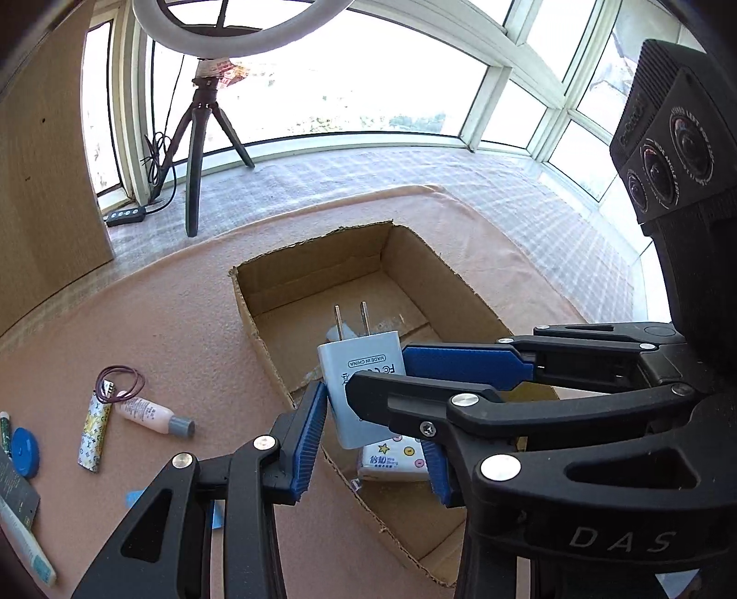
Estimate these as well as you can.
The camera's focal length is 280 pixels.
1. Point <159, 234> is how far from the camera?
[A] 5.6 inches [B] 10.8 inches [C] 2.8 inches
B
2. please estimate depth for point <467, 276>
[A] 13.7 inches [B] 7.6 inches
A
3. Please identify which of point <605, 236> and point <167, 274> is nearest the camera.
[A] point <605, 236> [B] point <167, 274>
B
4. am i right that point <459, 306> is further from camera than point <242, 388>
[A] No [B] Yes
B
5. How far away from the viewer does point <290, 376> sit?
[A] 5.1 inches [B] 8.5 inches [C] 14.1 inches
B
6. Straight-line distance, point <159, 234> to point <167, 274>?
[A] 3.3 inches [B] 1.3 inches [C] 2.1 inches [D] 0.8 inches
A
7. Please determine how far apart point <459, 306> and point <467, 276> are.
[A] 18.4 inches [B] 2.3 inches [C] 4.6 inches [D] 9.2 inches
C
